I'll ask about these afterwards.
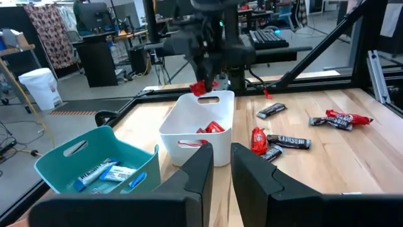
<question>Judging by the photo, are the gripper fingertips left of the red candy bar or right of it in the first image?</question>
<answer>left</answer>
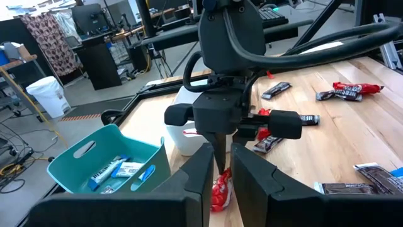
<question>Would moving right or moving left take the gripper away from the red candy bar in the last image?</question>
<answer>left</answer>
